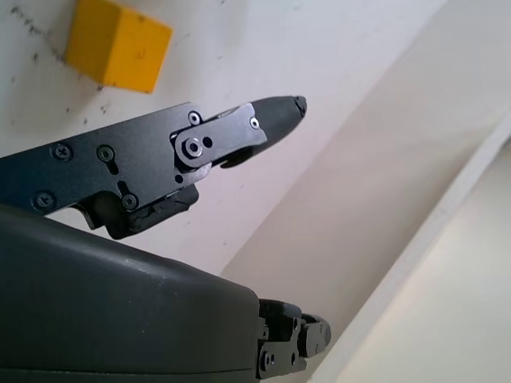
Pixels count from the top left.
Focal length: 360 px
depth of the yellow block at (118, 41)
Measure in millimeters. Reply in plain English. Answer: From the viewpoint of this photo, the yellow block at (118, 41) is 220 millimeters away.
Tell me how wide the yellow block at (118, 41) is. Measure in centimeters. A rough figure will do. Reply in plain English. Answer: The yellow block at (118, 41) measures 6 centimeters across.
